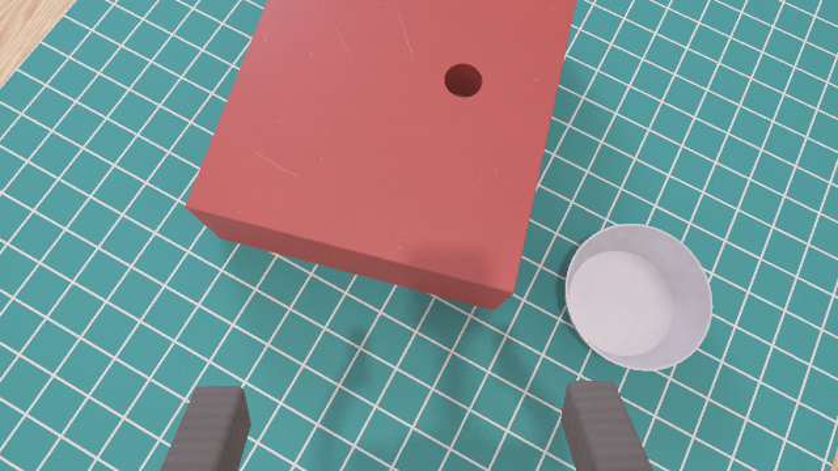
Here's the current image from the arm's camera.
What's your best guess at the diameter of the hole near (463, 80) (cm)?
2 centimetres
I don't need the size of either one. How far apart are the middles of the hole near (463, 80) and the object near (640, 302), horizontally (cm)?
15 centimetres
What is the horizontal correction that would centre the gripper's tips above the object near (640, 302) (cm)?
14 centimetres
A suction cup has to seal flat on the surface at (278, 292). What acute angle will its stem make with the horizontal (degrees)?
90°
